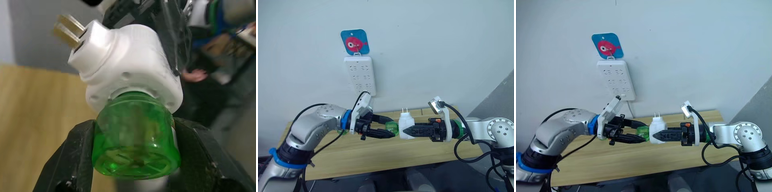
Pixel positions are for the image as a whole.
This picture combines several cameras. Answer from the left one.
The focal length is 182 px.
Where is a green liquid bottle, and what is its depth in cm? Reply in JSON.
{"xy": [134, 139], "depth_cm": 7.2}
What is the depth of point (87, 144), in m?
0.076
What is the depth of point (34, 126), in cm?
37.0
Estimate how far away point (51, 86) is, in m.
0.469
